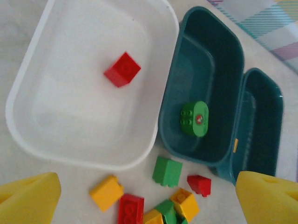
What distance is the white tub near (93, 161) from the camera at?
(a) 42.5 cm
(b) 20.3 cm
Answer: b
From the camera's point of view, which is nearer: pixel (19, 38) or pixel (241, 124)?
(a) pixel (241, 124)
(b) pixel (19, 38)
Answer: b
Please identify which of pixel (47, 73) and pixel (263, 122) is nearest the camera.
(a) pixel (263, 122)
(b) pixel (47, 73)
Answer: b
